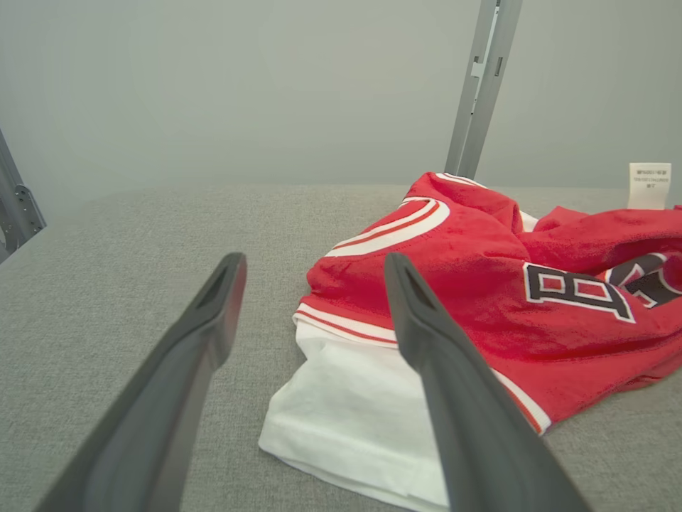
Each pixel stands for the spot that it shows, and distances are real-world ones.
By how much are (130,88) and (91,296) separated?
55.8cm

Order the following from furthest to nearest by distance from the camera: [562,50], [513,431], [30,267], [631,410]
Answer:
1. [562,50]
2. [30,267]
3. [631,410]
4. [513,431]

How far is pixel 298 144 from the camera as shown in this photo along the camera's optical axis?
0.736 m

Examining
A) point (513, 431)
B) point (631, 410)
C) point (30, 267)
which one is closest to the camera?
point (513, 431)

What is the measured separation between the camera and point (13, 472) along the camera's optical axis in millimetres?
158

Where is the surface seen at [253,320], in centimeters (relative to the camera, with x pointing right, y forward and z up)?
(-6.4, 25.0, -4.7)

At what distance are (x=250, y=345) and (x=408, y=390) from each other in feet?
0.346

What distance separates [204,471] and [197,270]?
16.3 centimetres

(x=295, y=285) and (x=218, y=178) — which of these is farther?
(x=218, y=178)

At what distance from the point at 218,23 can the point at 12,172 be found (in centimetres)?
57.4

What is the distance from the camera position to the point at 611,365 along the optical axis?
222mm

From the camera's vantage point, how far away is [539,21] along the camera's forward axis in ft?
2.174

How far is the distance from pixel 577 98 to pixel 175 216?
0.825 m

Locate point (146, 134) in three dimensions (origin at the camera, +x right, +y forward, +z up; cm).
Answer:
(-40.8, 67.9, 25.7)

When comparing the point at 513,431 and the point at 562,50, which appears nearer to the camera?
the point at 513,431

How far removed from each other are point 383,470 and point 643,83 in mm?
949

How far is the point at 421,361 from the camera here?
0.083 m

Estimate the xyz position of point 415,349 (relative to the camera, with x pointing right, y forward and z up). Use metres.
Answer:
(0.017, 0.084, -0.022)

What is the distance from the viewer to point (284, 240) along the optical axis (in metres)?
0.336

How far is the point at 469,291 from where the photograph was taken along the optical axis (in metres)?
0.231

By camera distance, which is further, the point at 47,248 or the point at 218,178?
the point at 218,178

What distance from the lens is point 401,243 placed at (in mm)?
240

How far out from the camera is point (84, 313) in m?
0.245
